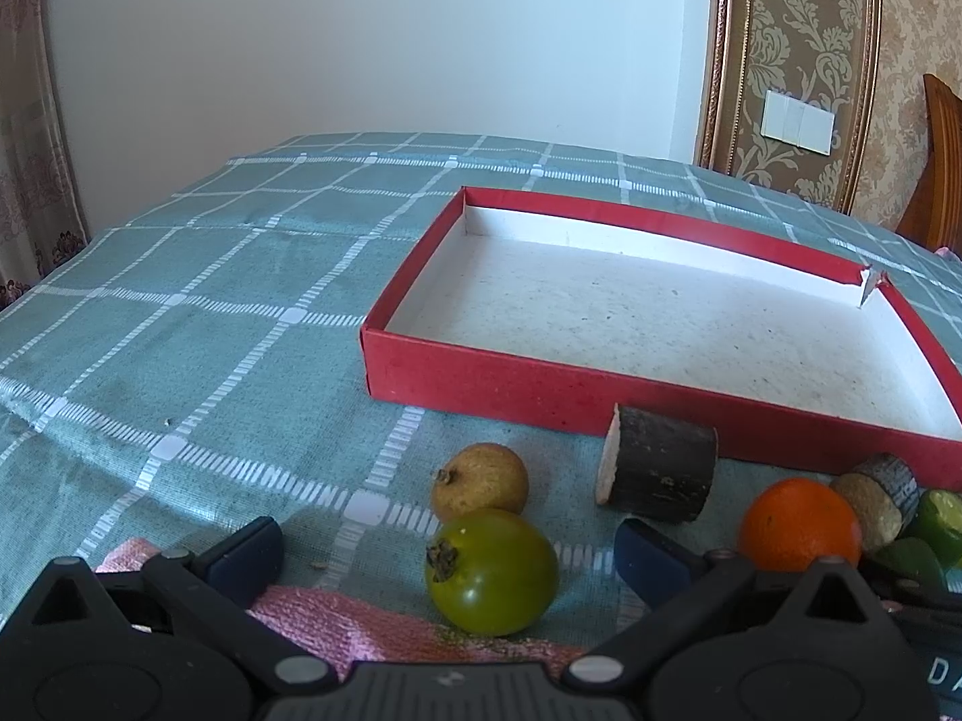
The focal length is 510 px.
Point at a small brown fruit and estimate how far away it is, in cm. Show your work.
Location: (481, 479)
Opposite edges: (431, 487), (528, 474)
Apparent size = √((528 - 431)² + (487 - 474)²) = 98 px
Actual size ≈ 2.9 cm
Distance = focal length × actual size / apparent size = 510 × 2.9 / 98 = 15.1 cm
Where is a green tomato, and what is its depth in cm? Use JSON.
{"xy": [494, 570], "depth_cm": 11.7}
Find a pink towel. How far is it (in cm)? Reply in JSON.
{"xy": [356, 624], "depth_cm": 11.9}
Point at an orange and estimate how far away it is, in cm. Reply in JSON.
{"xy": [798, 523], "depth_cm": 11.8}
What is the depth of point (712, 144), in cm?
69.0
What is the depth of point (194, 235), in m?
0.353
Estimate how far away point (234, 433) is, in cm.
19.1
